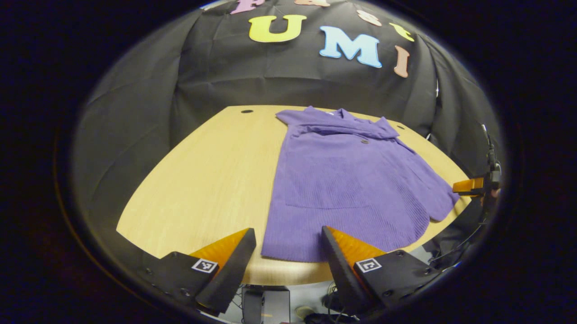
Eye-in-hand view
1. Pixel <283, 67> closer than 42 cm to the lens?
No.
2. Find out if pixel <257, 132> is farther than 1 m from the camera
No.
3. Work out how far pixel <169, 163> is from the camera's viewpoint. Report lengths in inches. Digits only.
10.1
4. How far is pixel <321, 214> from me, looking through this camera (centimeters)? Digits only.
18.1
